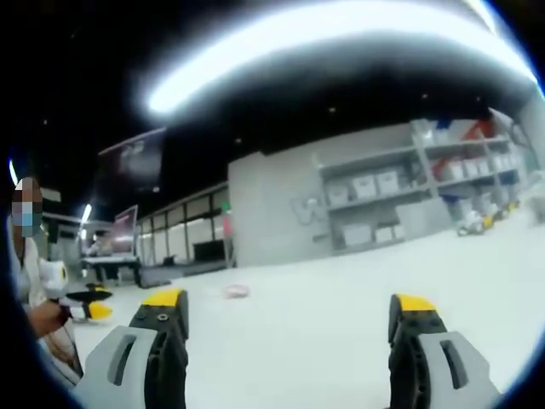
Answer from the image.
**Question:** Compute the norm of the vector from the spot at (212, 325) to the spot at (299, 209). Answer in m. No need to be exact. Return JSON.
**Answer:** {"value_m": 2.9}

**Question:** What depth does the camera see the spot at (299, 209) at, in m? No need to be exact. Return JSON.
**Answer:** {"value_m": 3.1}

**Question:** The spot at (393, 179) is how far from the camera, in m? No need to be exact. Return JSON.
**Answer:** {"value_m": 2.0}

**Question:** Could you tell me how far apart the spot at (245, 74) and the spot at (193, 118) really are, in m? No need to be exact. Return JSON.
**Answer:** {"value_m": 1.1}

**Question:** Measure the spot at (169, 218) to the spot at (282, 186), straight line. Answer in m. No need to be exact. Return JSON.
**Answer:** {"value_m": 3.5}

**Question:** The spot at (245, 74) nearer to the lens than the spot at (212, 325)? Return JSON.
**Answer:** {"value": false}

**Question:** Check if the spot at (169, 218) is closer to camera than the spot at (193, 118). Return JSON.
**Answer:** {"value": false}

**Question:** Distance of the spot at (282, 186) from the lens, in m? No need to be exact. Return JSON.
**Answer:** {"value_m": 3.2}

